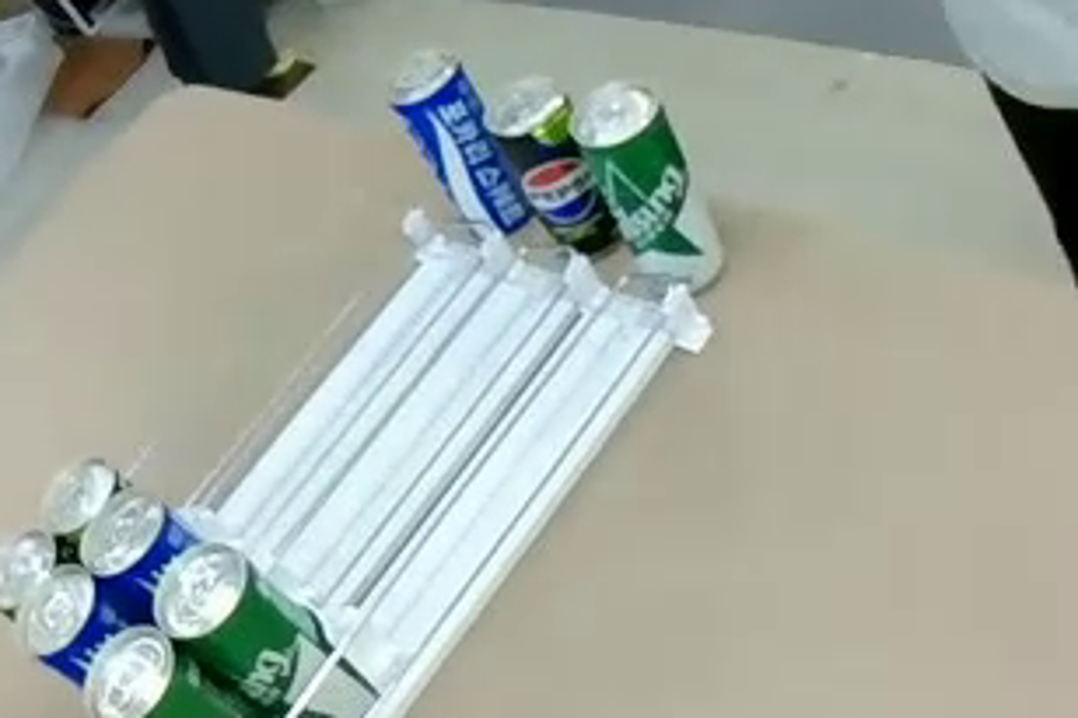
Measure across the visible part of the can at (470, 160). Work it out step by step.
Real size ≈ 13.9 cm
Edges: (411, 57), (512, 234)
Size in pixels = √((512 - 411)² + (234 - 57)²) = 204 px
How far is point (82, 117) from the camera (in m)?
3.33
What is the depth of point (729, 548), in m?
0.64
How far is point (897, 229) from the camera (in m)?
1.89
